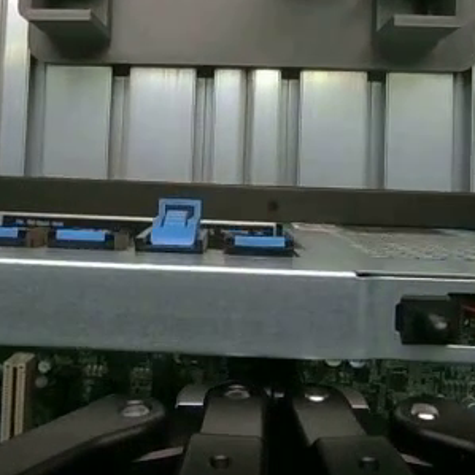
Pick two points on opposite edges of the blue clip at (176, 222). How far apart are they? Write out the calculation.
Actual span ≈ 1.2 cm
Opposite edges: (154, 221), (200, 224)
Span in the image = √((200 − 154)² + (224 − 221)²) = 46 px
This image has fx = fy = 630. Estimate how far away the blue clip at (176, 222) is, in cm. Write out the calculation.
Depth = focal length × actual span ÷ span in the image = 630 × 1.2 ÷ 46 = 16.4 cm
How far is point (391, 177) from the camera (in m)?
0.29
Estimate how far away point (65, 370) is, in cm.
26.8
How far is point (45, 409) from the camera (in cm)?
26.6
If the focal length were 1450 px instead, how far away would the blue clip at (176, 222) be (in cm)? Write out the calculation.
Depth = focal length × actual span ÷ span in the image = 1450 × 1.2 ÷ 46 = 37.8 cm
